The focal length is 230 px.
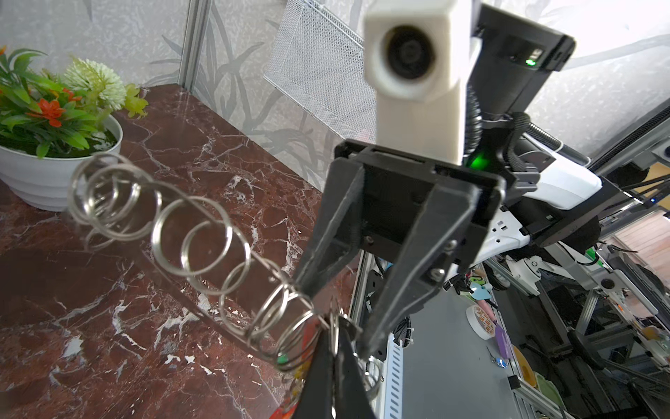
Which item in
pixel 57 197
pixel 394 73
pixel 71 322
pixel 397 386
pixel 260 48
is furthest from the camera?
pixel 260 48

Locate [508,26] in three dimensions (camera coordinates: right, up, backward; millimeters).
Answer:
(100, 98, -135)

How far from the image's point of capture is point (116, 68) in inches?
21.46

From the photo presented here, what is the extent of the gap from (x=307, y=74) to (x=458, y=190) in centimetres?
61.1

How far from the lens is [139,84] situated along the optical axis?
0.614 meters

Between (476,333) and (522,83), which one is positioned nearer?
(522,83)

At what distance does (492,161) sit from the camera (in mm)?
203

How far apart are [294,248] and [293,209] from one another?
0.121 m

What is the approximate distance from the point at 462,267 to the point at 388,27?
132 mm

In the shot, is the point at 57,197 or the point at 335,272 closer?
the point at 335,272

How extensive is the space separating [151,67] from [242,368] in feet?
2.369

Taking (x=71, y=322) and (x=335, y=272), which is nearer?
(x=335, y=272)

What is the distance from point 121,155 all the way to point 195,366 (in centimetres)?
39.8

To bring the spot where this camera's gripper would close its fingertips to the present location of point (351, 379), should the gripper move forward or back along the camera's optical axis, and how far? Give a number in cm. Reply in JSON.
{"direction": "back", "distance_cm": 2.7}

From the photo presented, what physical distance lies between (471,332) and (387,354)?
0.378 m

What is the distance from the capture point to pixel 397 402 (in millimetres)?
443

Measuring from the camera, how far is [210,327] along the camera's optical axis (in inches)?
13.92

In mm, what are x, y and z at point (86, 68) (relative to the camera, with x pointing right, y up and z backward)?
(-322, 170, -305)

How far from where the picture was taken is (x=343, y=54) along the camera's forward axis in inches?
22.81

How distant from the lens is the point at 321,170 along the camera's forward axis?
2.565 ft

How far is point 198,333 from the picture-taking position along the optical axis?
345 mm

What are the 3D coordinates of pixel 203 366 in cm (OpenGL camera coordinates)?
(-18.1, -20.5, -32.5)

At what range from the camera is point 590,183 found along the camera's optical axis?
310mm

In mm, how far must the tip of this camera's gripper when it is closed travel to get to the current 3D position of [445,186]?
87

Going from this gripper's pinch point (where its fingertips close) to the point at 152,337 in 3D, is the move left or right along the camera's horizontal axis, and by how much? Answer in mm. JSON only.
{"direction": "left", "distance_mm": 243}

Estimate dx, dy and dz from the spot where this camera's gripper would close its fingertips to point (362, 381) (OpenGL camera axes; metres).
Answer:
(0.009, 0.004, 0.027)

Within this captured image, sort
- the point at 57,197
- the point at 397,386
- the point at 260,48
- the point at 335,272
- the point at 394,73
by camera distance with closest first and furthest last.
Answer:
the point at 394,73 < the point at 335,272 < the point at 57,197 < the point at 397,386 < the point at 260,48
